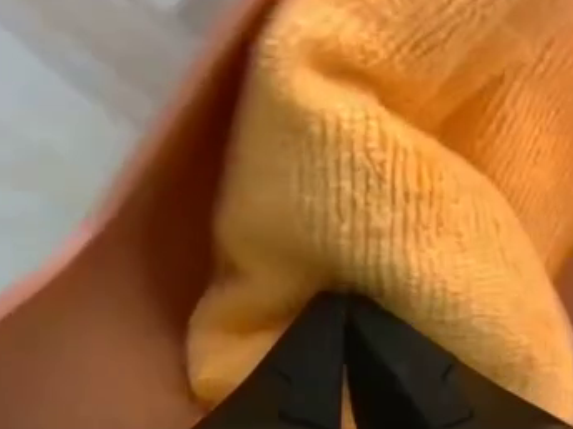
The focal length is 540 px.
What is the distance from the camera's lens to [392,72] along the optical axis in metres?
0.096

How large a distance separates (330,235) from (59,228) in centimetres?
8.1

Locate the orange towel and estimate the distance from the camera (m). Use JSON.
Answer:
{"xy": [438, 175], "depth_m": 0.093}

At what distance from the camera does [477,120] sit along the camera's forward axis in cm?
10.8

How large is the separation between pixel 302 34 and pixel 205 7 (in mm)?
45

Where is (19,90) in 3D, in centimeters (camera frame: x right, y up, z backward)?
(-6.4, 3.0, -13.2)

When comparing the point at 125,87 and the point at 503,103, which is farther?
the point at 125,87

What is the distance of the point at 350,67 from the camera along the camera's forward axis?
0.095 m

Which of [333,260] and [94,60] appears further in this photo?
[94,60]

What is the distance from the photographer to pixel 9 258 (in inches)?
5.57

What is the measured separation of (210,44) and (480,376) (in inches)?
3.84

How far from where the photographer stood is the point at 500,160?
0.360 feet

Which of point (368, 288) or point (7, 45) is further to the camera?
point (7, 45)

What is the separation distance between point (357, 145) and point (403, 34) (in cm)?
2.2

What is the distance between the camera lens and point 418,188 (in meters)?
0.091

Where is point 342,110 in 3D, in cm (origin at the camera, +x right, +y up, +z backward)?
(0.9, 1.7, -9.2)

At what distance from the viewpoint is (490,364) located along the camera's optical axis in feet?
0.297

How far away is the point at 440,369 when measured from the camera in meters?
0.071
